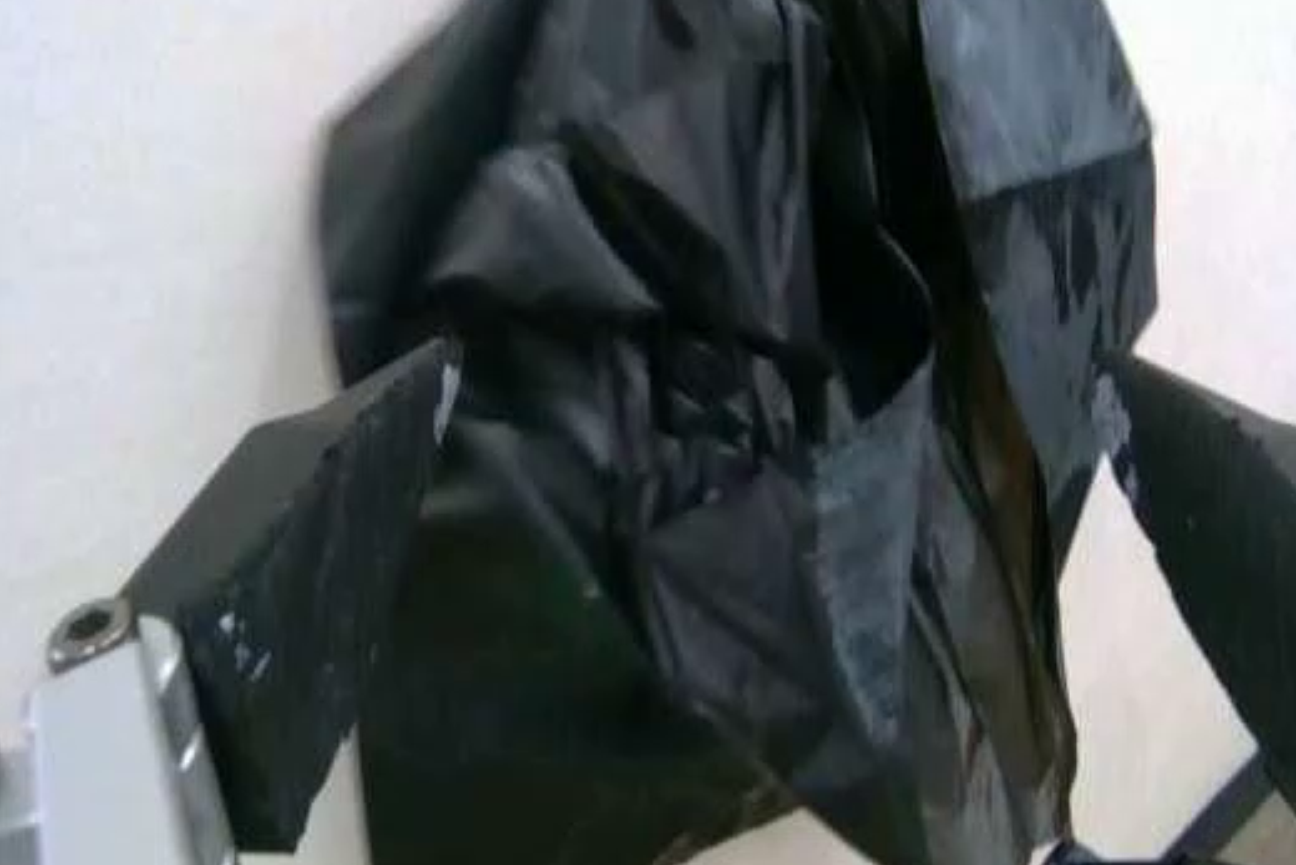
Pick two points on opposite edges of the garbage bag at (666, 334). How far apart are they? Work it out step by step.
Actual size ≈ 26.0 cm
Opposite edges: (337, 342), (1137, 325)
Size in the image = √((1137 − 337)² + (342 − 325)²) = 800 px
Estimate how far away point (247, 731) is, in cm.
7.5
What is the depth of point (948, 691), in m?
0.26
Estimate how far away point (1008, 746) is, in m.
0.27
